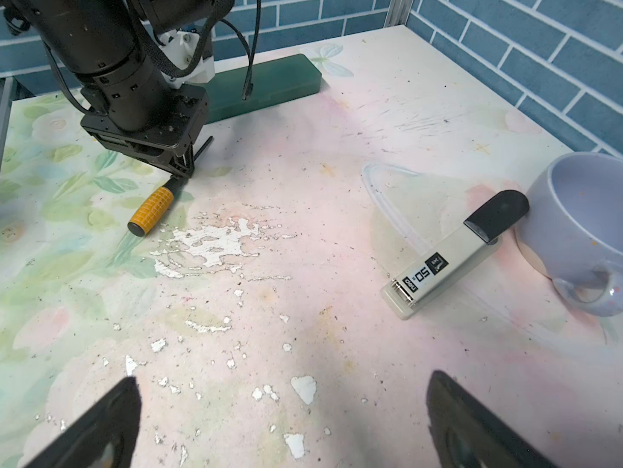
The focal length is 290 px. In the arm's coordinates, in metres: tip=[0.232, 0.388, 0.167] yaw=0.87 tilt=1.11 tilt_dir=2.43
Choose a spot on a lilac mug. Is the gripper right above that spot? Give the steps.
Lilac mug: pixel (600, 228)
Going straight down, the gripper lands at: (268, 424)
Offset right in the picture ≈ 0.331 m
Offset up in the picture ≈ 0.151 m
Picture right, in the arm's axes = (cos(yaw), sin(yaw)) = (cos(0.87), sin(0.87)) = (0.645, 0.764)
Picture up, in the arm's axes = (-sin(yaw), cos(yaw)) = (-0.764, 0.645)
Move = offset right · picture right + offset up · picture up = 0.331 · (0.645, 0.764) + 0.151 · (-0.764, 0.645) = (0.098, 0.350) m
Goal = tip + move = (0.232, 0.388) + (0.098, 0.350) = (0.330, 0.738) m
Distance to move = √(0.098² + 0.350²) = 0.363 m
Lined up (within 0.02 m)? 0.363 ≥ 0.02, so no
